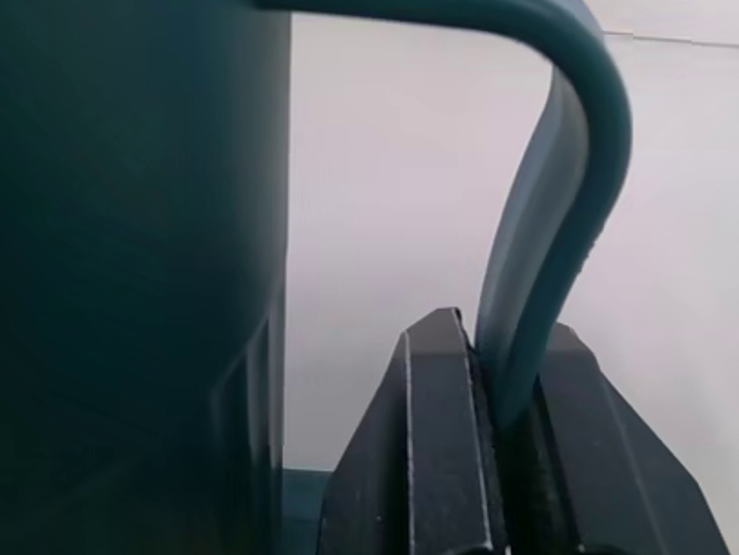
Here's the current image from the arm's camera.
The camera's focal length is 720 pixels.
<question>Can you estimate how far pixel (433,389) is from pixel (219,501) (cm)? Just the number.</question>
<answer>2.4</answer>
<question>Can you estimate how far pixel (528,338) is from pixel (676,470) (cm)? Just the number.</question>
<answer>1.7</answer>
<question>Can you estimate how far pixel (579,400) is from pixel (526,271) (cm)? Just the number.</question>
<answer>1.3</answer>
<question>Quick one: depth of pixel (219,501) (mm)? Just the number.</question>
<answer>72</answer>
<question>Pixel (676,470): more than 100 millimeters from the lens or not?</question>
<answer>No.</answer>
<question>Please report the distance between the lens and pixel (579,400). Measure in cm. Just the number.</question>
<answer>6.6</answer>
